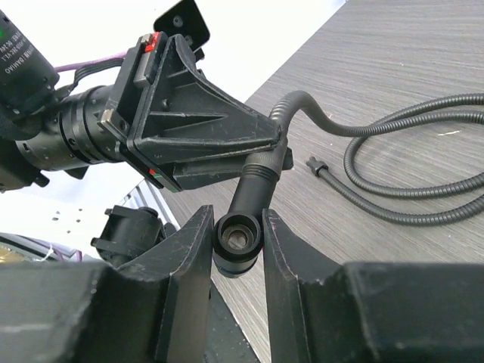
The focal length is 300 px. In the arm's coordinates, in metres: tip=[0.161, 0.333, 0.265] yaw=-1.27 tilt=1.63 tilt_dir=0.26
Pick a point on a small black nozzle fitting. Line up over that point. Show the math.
Small black nozzle fitting: at (240, 234)
Spot straight below the gripper: (237, 216)
Offset right in the picture ~ 0.004 m
Offset up in the picture ~ -0.015 m
Picture right, in the arm's axes = (cos(yaw), sin(yaw)) = (cos(-1.27), sin(-1.27)) = (0.296, -0.955)
Picture up, in the arm's axes = (-sin(yaw), cos(yaw)) = (0.955, 0.296)
Move = offset right * picture right + offset up * picture up = 0.004 * (0.296, -0.955) + (-0.015) * (0.955, 0.296) = (-0.013, -0.008) m
New position = tip + move = (0.161, 0.333) + (-0.013, -0.008) = (0.148, 0.325) m
Distance to move = sqrt((-0.013)**2 + (-0.008)**2) = 0.015 m
Lined up before the move (within 0.02 m)? 0.015 < 0.02, so yes
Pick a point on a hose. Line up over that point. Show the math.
Hose: at (408, 190)
Spot straight below the gripper: (237, 216)
Offset right in the picture ~ 0.094 m
Offset up in the picture ~ 0.146 m
Picture right, in the arm's axes = (cos(yaw), sin(yaw)) = (cos(-1.27), sin(-1.27)) = (0.296, -0.955)
Picture up, in the arm's axes = (-sin(yaw), cos(yaw)) = (0.955, 0.296)
Move = offset right * picture right + offset up * picture up = 0.094 * (0.296, -0.955) + 0.146 * (0.955, 0.296) = (0.167, -0.047) m
New position = tip + move = (0.161, 0.333) + (0.167, -0.047) = (0.328, 0.286) m
Distance to move = sqrt(0.167**2 + (-0.047)**2) = 0.173 m
Lined up before the move (within 0.02 m)? 0.173 >= 0.02, so no
